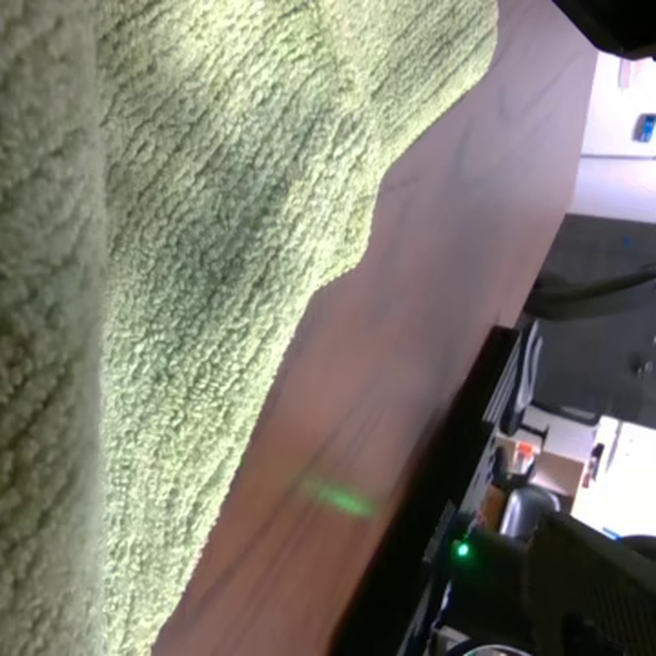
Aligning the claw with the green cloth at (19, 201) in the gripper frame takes 3 centimeters to the left and 5 centimeters up.
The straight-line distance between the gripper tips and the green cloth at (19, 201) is 6 centimeters.
